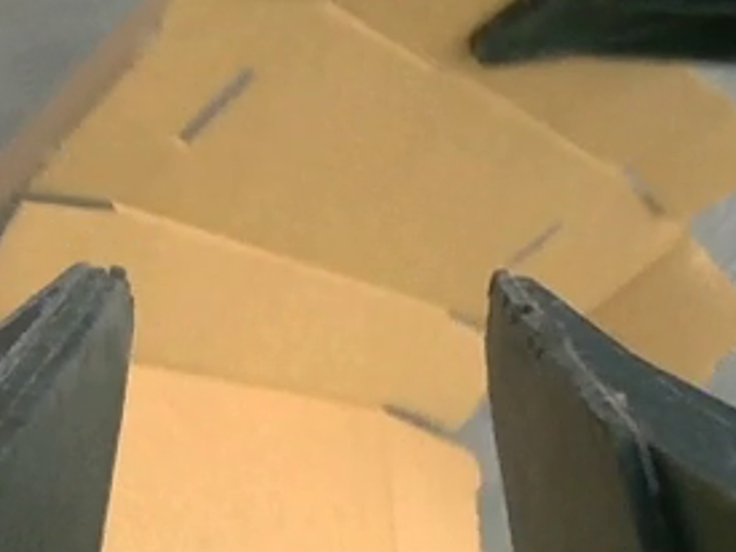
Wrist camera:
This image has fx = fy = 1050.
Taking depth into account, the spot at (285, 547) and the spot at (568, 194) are 6 in apart.
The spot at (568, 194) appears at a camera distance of 15 in.
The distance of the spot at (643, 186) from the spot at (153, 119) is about 8 in.
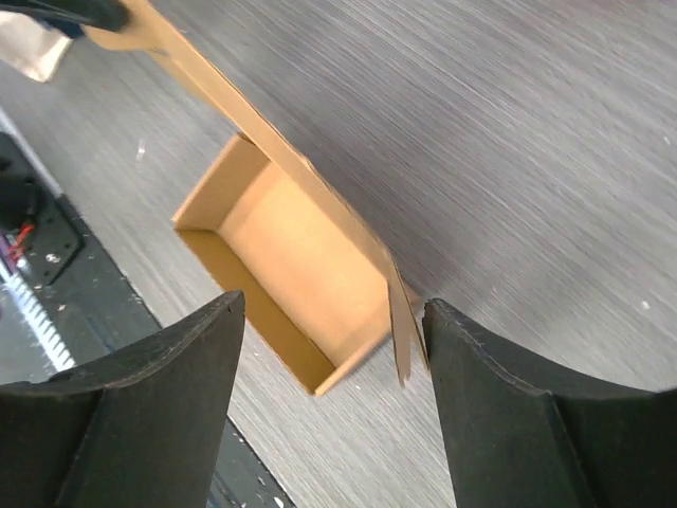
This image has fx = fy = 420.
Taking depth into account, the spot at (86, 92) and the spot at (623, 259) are 21 in apart.
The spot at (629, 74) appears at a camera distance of 11 in.
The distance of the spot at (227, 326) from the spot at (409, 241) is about 8 in.
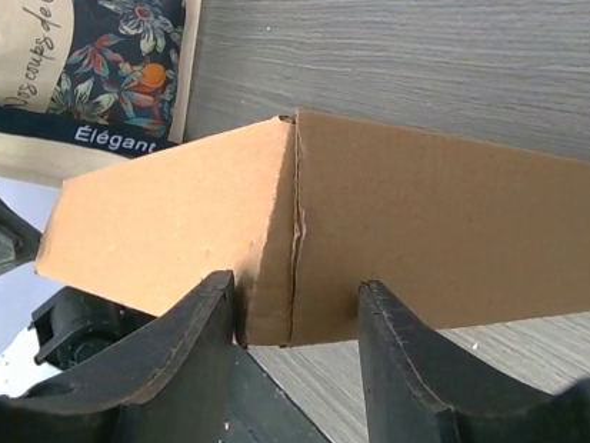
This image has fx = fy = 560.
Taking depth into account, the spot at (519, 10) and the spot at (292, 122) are 8 in apart.
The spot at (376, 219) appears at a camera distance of 6 in.
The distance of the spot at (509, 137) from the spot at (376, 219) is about 7 in.
